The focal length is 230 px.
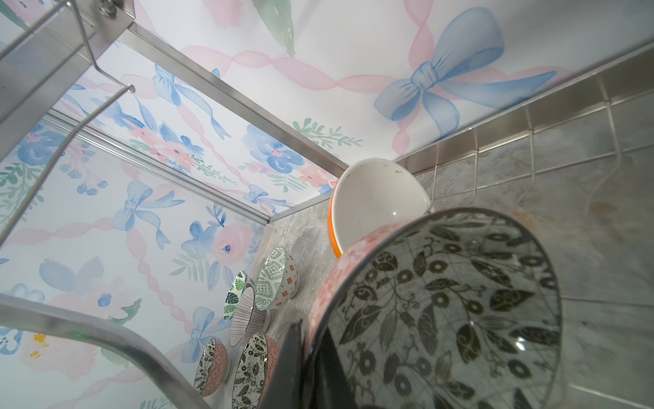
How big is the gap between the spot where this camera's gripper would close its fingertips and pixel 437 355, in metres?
0.082

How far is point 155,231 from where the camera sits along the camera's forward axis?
0.696 meters

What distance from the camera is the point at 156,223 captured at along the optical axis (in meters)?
0.702

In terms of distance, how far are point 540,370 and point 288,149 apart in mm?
434

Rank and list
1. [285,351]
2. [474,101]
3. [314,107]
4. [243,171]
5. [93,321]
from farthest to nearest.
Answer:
[243,171] → [314,107] → [474,101] → [93,321] → [285,351]

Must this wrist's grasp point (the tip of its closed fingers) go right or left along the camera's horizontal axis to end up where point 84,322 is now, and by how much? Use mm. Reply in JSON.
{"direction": "left", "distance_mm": 134}

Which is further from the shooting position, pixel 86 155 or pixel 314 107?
pixel 86 155

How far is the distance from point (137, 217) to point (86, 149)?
0.222 meters

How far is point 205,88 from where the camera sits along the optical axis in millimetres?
216

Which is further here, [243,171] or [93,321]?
[243,171]

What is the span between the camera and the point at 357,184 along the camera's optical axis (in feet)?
0.698

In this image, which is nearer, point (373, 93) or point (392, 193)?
point (392, 193)

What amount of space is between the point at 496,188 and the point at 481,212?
17.3 cm

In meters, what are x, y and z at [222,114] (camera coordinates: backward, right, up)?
(-0.443, -0.166, 0.163)

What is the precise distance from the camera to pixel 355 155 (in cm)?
42.6

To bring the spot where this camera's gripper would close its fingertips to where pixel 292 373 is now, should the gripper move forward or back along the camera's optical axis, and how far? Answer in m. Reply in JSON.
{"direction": "back", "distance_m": 0.027}

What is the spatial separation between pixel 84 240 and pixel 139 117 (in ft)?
1.142

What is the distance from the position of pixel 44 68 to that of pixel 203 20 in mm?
212

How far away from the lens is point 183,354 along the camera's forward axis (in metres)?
0.669

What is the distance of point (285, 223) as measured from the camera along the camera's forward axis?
2.179ft

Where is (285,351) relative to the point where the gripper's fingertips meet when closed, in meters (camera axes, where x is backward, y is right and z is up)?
(0.016, -0.007, 0.004)

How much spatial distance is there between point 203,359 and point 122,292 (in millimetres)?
281

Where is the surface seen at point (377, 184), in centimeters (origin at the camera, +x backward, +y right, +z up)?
(-22.8, 6.8, 1.8)

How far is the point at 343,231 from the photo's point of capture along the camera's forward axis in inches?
7.25

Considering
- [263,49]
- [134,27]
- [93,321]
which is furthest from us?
[263,49]

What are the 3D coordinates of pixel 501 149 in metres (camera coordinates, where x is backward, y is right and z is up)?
(-0.236, 0.200, 0.053)

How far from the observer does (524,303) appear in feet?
0.378
